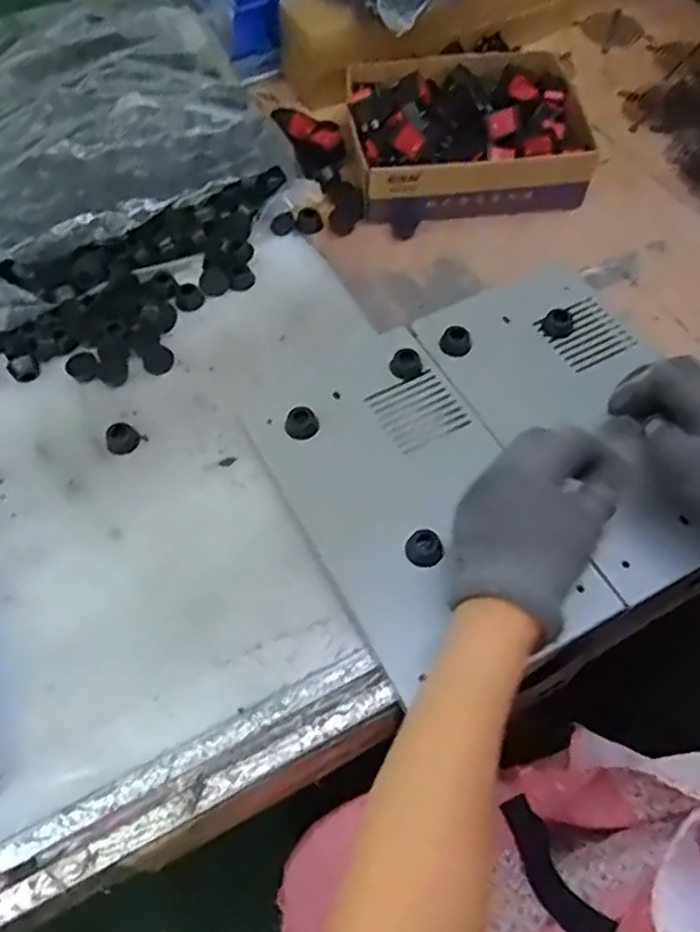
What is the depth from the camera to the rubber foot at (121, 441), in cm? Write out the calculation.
Edges: (105, 438), (141, 438)
True size across the view ≈ 2.8 cm
Size in pixels = 141 − 105 = 36 px
Focal length ≈ 720 px
Depth = focal length × true size ÷ size in pixels = 720 × 2.8 ÷ 36 = 56.0 cm
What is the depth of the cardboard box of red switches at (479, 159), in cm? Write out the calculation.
Edges: (352, 137), (593, 137)
True size across the view ≈ 22.6 cm
Size in pixels = 593 − 352 = 241 px
Depth = focal length × true size ÷ size in pixels = 720 × 22.6 ÷ 241 = 67.5 cm
